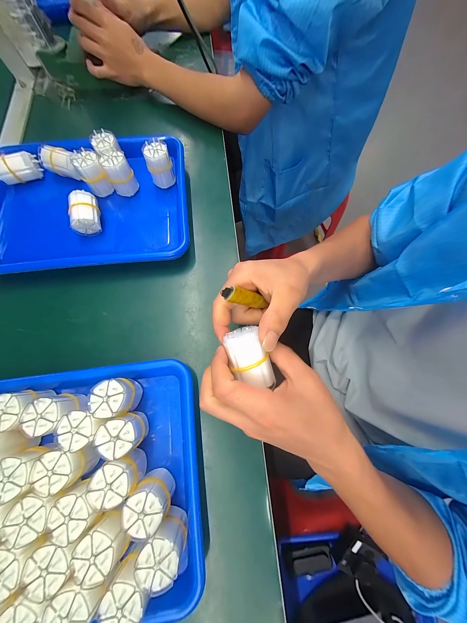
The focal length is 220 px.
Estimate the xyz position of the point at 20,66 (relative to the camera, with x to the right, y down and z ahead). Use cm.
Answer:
(-45.0, -51.8, 45.5)

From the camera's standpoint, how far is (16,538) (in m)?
0.196

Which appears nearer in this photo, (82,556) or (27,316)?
(82,556)

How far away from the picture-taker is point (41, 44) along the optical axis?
0.437m

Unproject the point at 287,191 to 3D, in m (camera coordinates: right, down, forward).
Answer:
(0.156, -0.346, 0.623)

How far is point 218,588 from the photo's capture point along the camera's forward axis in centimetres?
23.8

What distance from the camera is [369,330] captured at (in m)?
0.373

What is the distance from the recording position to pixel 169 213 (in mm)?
368

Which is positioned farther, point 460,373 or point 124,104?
point 124,104

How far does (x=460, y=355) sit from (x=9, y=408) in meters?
0.482

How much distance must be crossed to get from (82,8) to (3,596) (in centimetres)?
82.5

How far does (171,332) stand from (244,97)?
428 mm

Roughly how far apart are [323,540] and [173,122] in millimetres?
986

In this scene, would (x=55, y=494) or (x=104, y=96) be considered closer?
(x=55, y=494)

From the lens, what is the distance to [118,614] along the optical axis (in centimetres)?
18.3

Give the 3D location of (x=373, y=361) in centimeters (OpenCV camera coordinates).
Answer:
(23.2, 8.2, 35.8)

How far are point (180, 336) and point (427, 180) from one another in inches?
14.52

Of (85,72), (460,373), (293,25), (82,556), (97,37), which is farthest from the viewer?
(85,72)

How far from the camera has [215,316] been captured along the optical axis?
0.212 meters

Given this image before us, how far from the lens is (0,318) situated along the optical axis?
0.323 meters

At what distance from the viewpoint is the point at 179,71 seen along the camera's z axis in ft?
1.335

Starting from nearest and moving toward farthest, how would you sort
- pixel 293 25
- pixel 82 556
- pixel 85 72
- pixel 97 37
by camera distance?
pixel 82 556
pixel 293 25
pixel 97 37
pixel 85 72

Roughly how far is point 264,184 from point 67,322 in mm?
605
